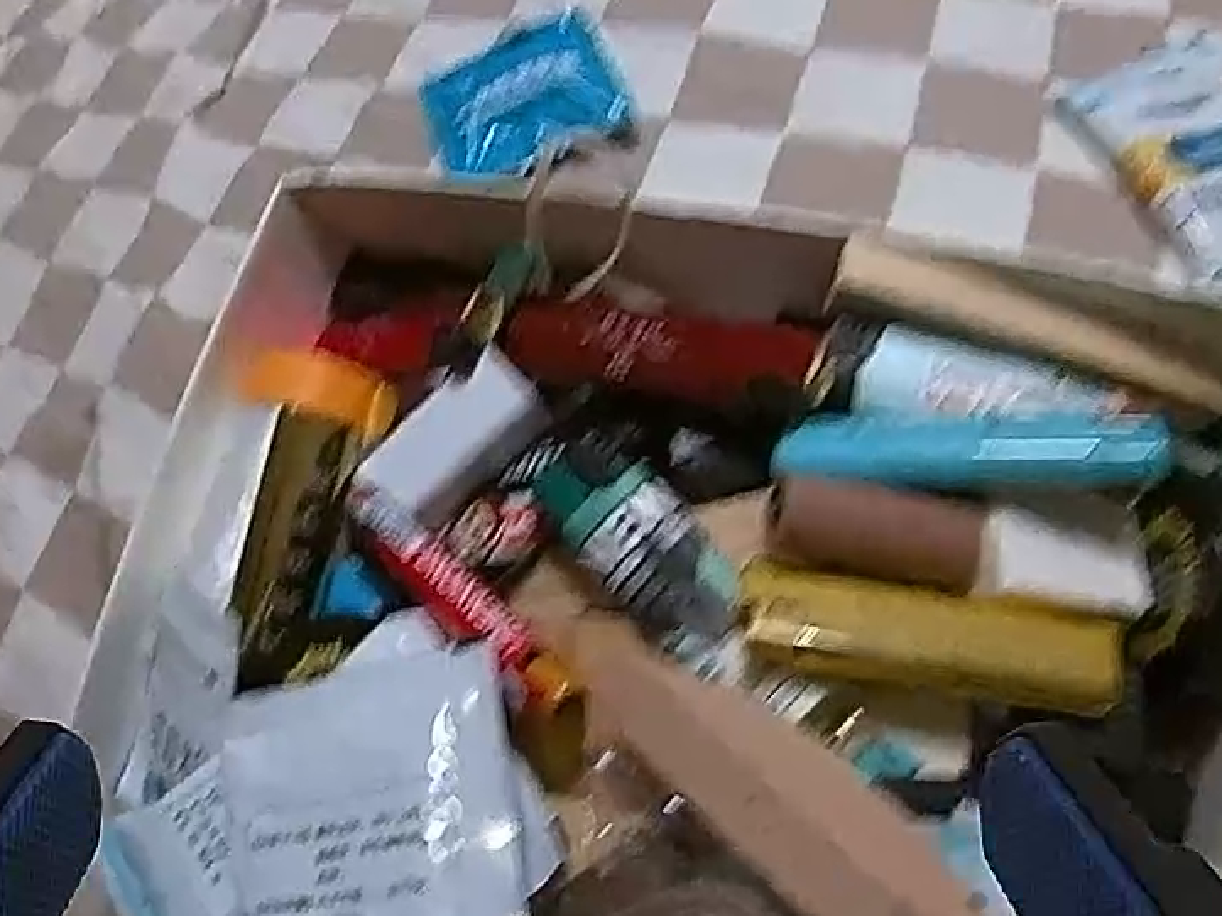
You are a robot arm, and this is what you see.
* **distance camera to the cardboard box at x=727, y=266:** 9.8 inches
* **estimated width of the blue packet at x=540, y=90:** 2.7 inches
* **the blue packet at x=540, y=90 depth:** 13.2 inches
